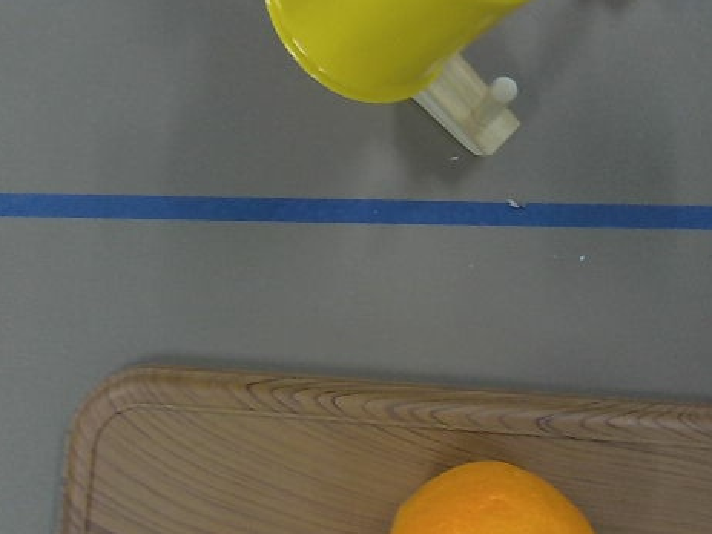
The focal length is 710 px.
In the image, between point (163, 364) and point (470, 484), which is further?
point (163, 364)

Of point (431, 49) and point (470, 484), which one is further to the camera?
point (470, 484)

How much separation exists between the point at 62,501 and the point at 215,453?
0.235 ft

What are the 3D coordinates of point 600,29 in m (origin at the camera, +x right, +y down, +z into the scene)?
(0.105, -0.102, 0.305)

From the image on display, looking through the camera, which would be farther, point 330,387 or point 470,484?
point 330,387

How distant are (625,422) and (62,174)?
10.06 inches

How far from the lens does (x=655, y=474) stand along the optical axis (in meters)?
0.291

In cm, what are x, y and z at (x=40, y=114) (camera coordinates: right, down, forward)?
(-13.6, -6.6, 30.1)

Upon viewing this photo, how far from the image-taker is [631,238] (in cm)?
30.6

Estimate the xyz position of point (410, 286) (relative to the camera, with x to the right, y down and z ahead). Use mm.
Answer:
(23, 8, 304)

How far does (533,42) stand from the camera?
305mm

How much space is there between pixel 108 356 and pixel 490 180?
17.9cm

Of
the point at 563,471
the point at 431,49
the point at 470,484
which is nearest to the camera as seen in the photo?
the point at 431,49

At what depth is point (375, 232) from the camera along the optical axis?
30.3cm

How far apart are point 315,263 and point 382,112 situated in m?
0.071

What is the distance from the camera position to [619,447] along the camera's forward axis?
0.291 metres

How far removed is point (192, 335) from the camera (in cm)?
30.2

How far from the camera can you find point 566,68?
30.5 centimetres

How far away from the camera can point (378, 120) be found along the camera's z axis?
0.303 metres

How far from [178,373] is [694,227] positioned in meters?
0.225

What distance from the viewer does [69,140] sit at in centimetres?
30.1

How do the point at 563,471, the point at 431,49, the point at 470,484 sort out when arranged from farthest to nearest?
the point at 563,471
the point at 470,484
the point at 431,49

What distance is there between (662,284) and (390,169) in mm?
124
